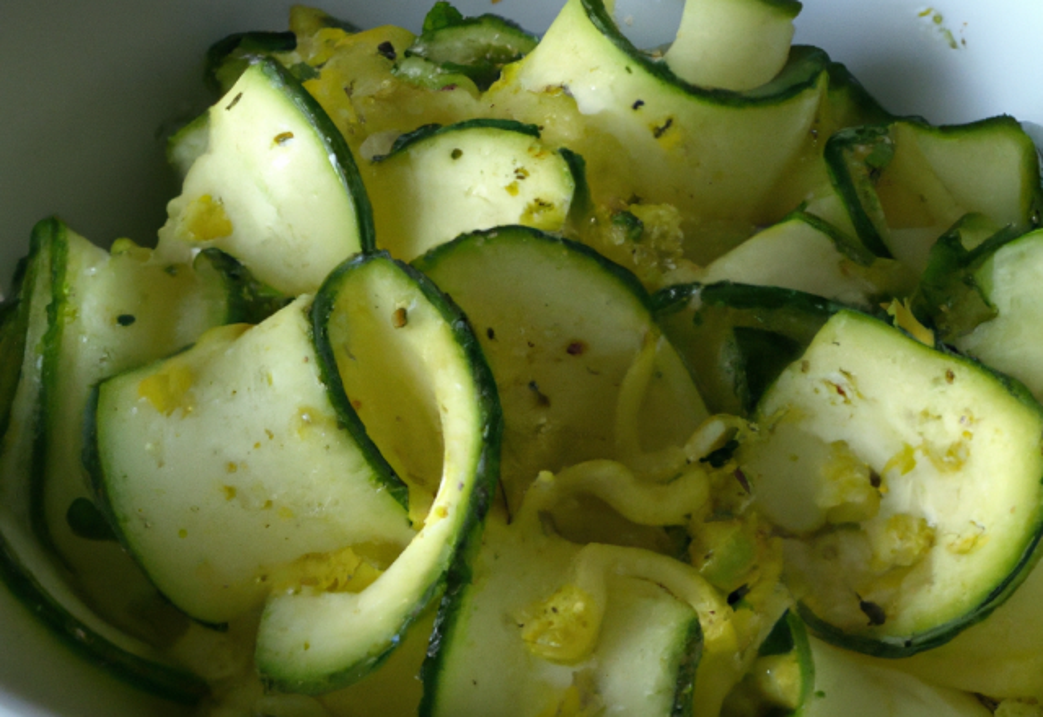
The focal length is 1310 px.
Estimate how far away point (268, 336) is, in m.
0.21
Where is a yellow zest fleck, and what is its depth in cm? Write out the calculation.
Position in the image: (328, 572)
Opposite edges: (274, 576), (382, 571)
Size in pixels = √((382 - 274)² + (576 - 571)²) = 108 px
Actual size ≈ 1.7 cm
Distance = focal length · actual size / size in pixels = 1310 · 1.7 / 108 = 20.6 cm
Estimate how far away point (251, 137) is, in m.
0.24
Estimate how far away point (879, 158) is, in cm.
24.5
